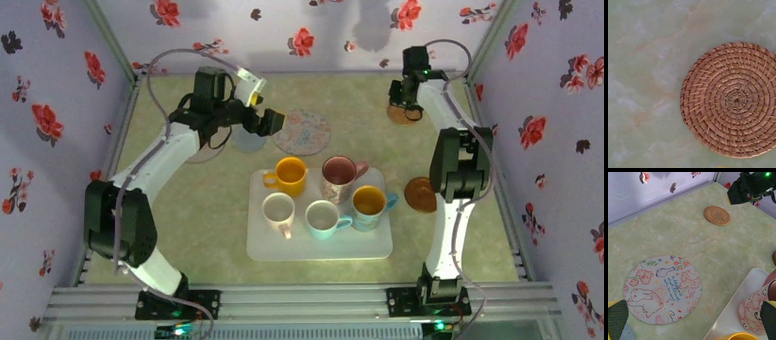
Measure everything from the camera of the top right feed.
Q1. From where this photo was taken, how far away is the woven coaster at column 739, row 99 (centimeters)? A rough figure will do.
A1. About 18 cm.

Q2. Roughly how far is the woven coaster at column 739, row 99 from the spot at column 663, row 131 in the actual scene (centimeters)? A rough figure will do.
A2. About 8 cm.

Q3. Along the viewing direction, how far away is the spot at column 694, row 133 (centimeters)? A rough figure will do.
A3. About 18 cm.

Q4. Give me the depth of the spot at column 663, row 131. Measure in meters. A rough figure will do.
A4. About 0.19 m.

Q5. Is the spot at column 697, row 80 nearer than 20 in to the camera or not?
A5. Yep.

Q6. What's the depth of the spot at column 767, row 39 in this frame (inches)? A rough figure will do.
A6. About 8 in.

